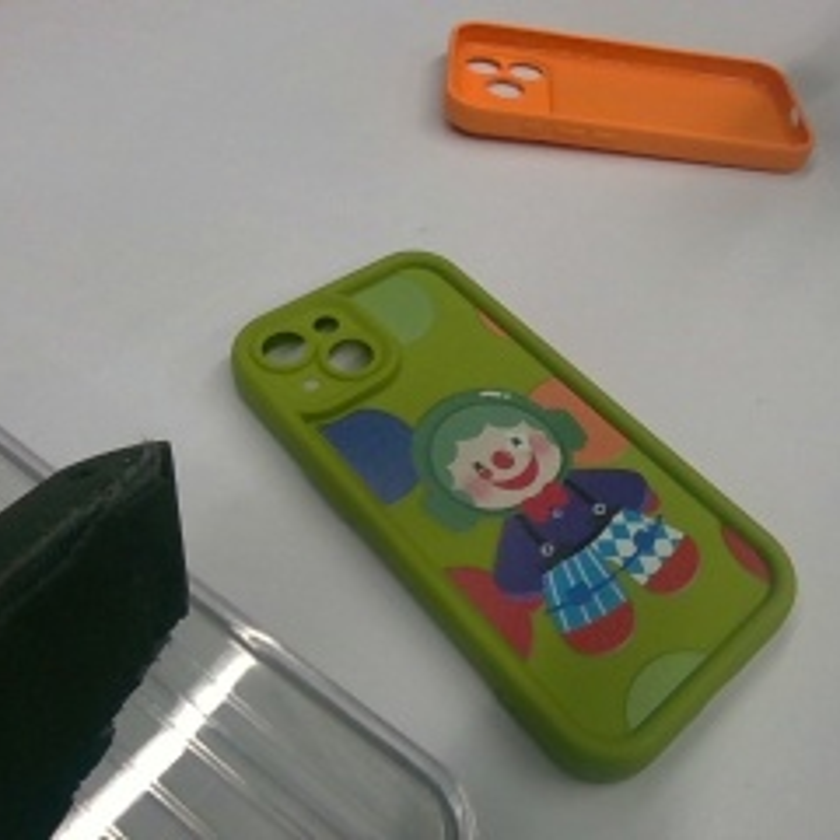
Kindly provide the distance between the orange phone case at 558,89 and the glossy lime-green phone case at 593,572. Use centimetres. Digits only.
23.6
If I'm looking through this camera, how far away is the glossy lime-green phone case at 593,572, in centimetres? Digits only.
17.9
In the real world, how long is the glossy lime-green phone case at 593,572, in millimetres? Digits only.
150
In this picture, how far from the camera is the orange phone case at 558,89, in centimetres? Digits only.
33.1
